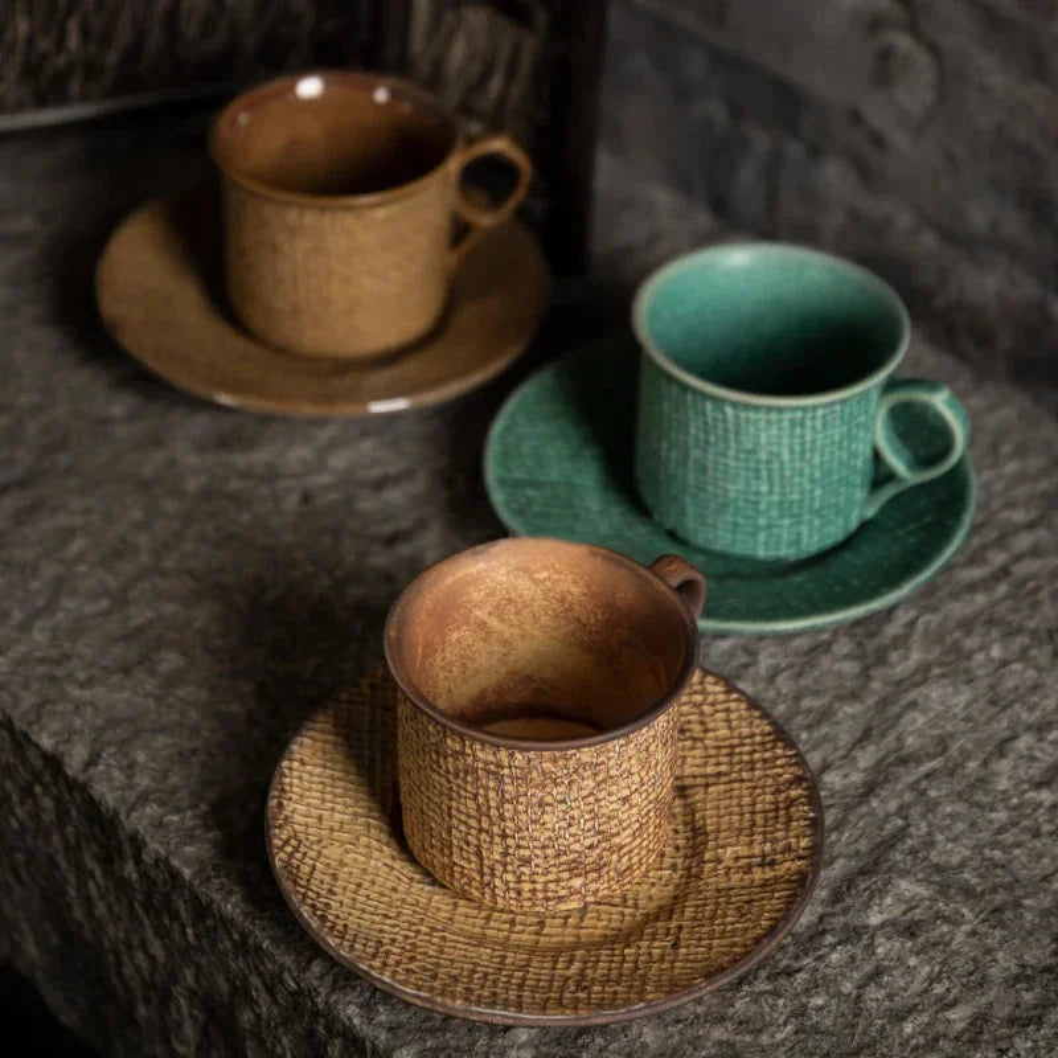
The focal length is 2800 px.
The green saucer at column 605, row 504 — depth? No need to be exact. Reply in plain English.
Answer: The camera sees the green saucer at column 605, row 504 at a depth of 88 centimeters.
does the camera sit more than 50 centimeters from the tan woven saucer at column 553, row 952
(yes/no)
Answer: Yes.
Is it more than 200 centimeters from the camera to the green ceramic cup at column 780, row 401? (yes/no)
Answer: No.
Is the brown ceramic cup at column 541, row 717 in excess of 200 centimeters from the lens? (yes/no)
Answer: No.
In this image, is point column 228, row 372 over 40 centimeters away from the camera? (yes/no)
Answer: Yes.
What's the camera depth reading for point column 195, row 271? No need to be exact. Reply in plain English.
Answer: From where the picture was taken, point column 195, row 271 is about 97 centimeters away.
Does the camera see point column 107, row 430 at a greater distance than point column 524, row 709? (yes/no)
Answer: Yes.
